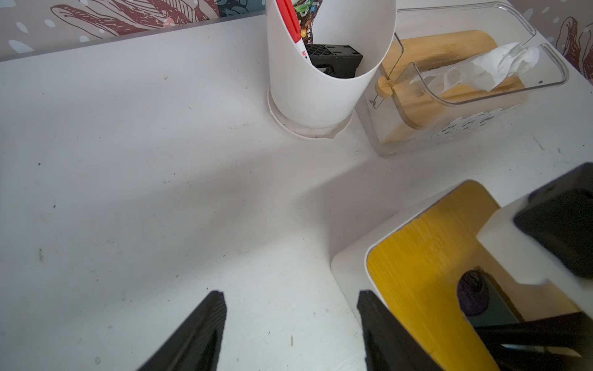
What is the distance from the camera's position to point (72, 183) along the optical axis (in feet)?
0.744

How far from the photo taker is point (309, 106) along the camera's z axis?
0.216 m

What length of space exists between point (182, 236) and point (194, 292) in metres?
0.055

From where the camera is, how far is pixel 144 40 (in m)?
0.306

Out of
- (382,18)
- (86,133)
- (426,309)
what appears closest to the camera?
(426,309)

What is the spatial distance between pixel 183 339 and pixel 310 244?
0.178 metres

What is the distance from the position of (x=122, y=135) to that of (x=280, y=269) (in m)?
0.240

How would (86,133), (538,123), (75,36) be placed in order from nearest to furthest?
(86,133), (75,36), (538,123)

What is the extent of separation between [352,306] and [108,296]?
0.234m

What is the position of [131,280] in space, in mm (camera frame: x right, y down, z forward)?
(-157, 90, 203)

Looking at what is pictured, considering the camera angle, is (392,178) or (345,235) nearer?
(345,235)

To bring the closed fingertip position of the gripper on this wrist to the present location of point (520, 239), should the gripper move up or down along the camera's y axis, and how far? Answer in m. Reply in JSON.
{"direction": "up", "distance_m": 0.026}

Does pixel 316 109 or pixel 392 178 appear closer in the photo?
pixel 316 109

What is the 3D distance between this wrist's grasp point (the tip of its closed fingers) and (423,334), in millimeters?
99

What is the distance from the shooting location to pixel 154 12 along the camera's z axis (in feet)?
1.079

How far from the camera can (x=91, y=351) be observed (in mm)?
182

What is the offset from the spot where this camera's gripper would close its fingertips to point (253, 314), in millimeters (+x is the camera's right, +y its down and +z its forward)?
(-39, 72, 109)

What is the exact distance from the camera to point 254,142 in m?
0.269

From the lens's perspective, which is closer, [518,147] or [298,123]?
[298,123]

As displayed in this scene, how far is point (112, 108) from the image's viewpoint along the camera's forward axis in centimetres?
26.3

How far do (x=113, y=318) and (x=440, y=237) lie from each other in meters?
0.286

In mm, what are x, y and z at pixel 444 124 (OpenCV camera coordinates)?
(162, -57, 222)

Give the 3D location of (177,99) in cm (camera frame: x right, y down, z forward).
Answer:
(-15.4, -10.3, 27.8)

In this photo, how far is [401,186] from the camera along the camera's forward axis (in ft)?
0.894

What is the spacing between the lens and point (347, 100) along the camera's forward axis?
0.215 metres

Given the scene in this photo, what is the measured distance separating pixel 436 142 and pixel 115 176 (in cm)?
40.1

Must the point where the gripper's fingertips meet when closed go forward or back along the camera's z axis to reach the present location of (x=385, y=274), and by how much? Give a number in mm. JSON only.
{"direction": "forward", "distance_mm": 41}
